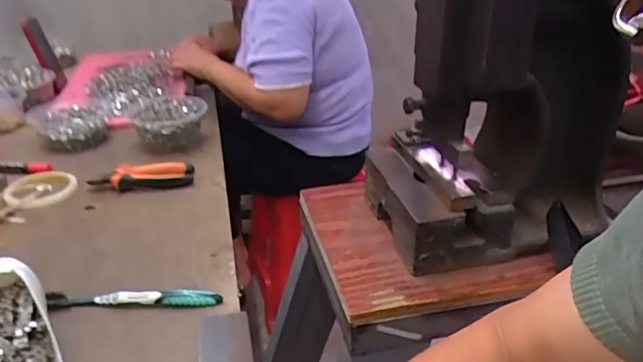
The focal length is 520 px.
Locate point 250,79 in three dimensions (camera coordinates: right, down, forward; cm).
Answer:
(-16.0, -22.9, 116.0)

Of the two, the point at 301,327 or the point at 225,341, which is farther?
the point at 301,327

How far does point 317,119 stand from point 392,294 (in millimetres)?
654

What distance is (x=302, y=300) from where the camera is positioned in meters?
0.92

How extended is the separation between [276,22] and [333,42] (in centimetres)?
14.0

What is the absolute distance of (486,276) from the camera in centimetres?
63.0

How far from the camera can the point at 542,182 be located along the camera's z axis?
65.1cm

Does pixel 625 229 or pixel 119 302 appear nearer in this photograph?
pixel 625 229

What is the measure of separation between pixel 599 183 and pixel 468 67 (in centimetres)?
25.6

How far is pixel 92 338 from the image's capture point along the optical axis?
500 millimetres

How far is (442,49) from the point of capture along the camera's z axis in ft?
1.96

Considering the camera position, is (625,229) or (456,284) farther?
(456,284)

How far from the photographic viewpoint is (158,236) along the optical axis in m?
0.66

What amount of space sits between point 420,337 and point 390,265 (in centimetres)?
9.4

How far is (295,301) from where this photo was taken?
0.91 meters

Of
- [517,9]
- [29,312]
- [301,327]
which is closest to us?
[29,312]

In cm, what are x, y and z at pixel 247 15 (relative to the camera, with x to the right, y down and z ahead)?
(-16.0, -36.0, 111.8)

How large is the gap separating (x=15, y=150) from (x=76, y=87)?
0.20 m

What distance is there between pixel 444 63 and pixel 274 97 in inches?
23.05

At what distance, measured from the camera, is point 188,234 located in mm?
677

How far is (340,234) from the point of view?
718 millimetres

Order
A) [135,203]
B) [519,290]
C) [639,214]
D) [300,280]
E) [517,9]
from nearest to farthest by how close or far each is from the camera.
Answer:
[639,214], [517,9], [519,290], [135,203], [300,280]

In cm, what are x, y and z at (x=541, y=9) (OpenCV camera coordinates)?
(23.0, -18.0, 54.0)
